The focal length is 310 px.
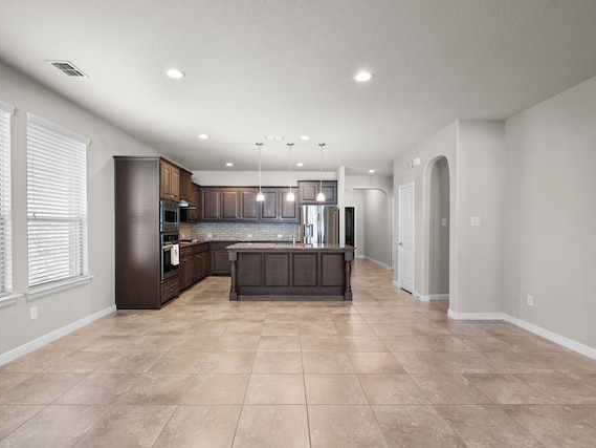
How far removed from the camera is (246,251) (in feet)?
17.9

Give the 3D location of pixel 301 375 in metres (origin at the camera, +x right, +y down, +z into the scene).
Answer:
(0.03, 1.30, 2.70)

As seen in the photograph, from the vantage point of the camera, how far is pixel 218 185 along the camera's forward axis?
831cm

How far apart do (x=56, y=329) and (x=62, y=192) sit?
1571 millimetres

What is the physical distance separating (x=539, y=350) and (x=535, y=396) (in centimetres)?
114

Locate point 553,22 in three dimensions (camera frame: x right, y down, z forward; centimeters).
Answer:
(182, -143, 225)

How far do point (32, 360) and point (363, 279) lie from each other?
20.2 feet

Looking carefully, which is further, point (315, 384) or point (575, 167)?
point (575, 167)

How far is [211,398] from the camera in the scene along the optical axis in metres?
2.33

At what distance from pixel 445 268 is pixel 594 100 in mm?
3127

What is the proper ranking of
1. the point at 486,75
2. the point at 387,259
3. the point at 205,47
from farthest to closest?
the point at 387,259 > the point at 486,75 > the point at 205,47

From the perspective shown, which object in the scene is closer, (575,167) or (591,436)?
(591,436)

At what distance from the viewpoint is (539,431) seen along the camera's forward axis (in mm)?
1985

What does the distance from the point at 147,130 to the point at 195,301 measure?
113 inches

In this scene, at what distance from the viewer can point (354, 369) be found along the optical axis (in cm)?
281

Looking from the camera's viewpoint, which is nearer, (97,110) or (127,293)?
(97,110)

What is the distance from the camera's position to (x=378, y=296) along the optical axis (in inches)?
227

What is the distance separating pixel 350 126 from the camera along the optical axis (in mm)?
4592

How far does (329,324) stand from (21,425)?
3.04 metres

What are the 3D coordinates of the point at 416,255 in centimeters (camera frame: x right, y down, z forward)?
(214, 57, 572)

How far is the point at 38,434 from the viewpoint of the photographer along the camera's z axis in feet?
6.30

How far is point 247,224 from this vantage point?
27.5 feet

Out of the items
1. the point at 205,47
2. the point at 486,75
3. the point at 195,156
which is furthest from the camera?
the point at 195,156
